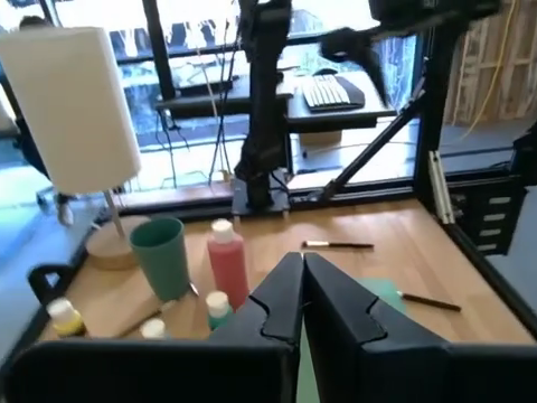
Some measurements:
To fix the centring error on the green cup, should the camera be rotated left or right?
Left
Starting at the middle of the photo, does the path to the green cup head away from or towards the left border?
Towards
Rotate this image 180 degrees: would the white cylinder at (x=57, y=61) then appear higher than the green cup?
No
